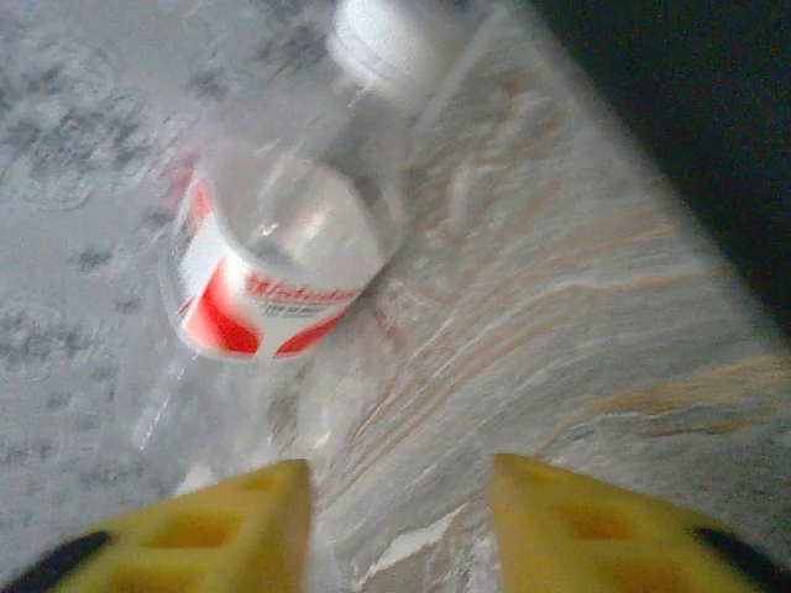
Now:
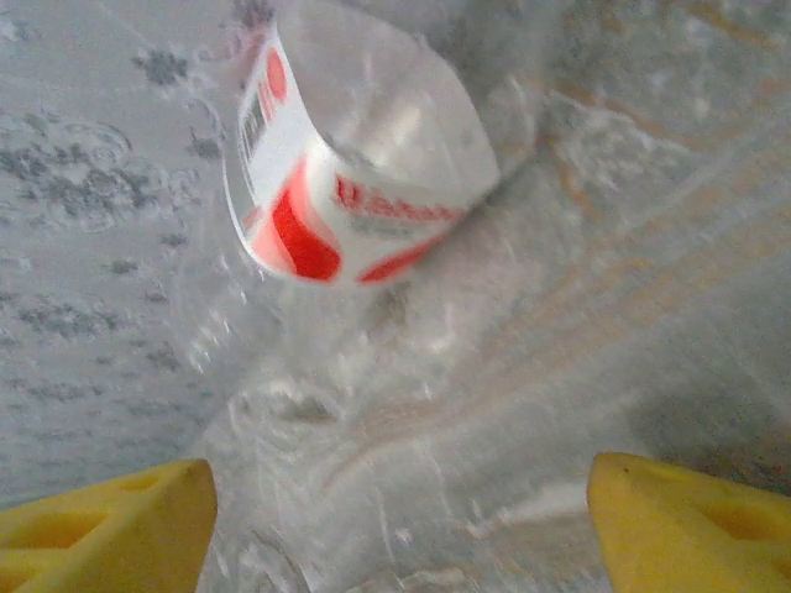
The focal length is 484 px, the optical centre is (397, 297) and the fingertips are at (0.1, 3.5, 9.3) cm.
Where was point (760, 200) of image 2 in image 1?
[471, 339]
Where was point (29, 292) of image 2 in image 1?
out of view
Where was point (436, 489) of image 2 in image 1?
[328, 558]
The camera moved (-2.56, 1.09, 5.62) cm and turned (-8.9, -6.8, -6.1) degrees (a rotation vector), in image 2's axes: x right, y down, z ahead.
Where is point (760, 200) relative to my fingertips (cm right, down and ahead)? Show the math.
In image 1: (471, 339)
Lens distortion: small
Corrected for the turn = (471, 339) rotated by (8.9, 6.8, 6.1) degrees = (530, 275)
Parallax in x = 530 - 760 = -230 px
Pixels from centre = 530 - 397 = 133 px
Depth = (focal length * move right - pixels from centre * move ahead) / parallax = (484 * (-2.56) - 133 * 5.62) / (-230) = (-1239.04 - 747.46) / (-230) = -1986.5 / (-230) = 8.6 cm
Right of the camera = (x - centre x) * depth / focal length = (760 - 397) * 8.6 / 484 = 6.4 cm
Down from the camera = (y - centre y) * depth / focal length = (200 - 297) * 8.6 / 484 = -1.7 cm
Offset = (right, down, depth) - fingertips = (6.4, -1.7, 8.6) - (0.1, 3.5, 9.3) = (6.3, -5.2, -0.7) cm
Would the fingertips close on that exact spot? no
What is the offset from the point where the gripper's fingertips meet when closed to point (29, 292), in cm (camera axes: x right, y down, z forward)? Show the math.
In image 1: out of view, so can't triangulate
Depth by eye ~ 22.4 cm
Right of the camera ~ -17.3 cm
Down from the camera ~ -0.2 cm
Offset = (right, down, depth) - fingertips = (-17.3, -0.2, 22.4) - (0.1, 3.5, 9.3) = (-17.4, -3.7, 13.1) cm
Would the fingertips close on that exact spot? no
